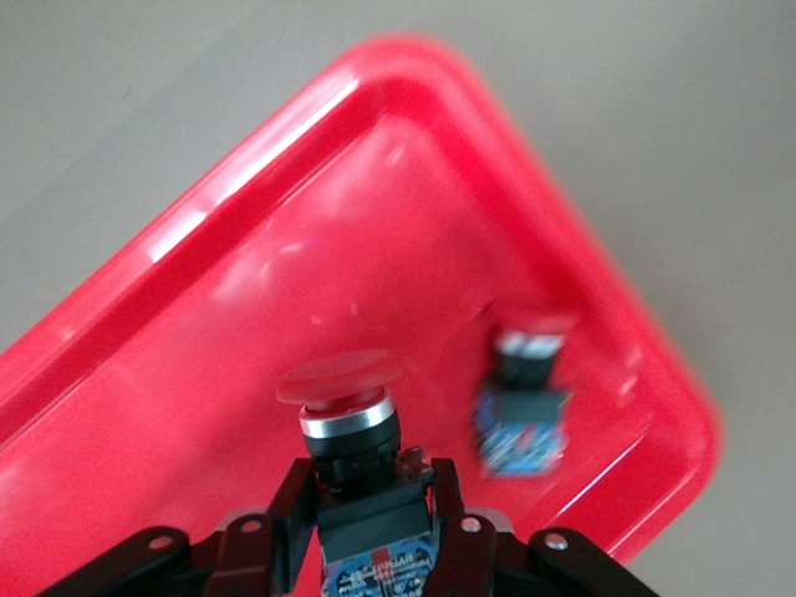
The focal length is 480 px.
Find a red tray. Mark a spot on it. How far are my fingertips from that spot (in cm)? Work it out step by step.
Where the fingertips would meet: at (371, 486), depth ≈ 16.4 cm
Red tray: at (388, 208), depth ≈ 21.9 cm
Forward = object depth - fingertip depth = 21.9 - 16.4 = 5.5 cm
Right of the fingertips ≈ 0.4 cm
Down from the fingertips ≈ -10.6 cm
Distance = √(forward² + right² + down²) = √(5.5² + 0.4² + (-10.6)²) = 11.9 cm
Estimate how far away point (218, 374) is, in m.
0.22
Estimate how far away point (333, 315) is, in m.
0.23
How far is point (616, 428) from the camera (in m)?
0.27
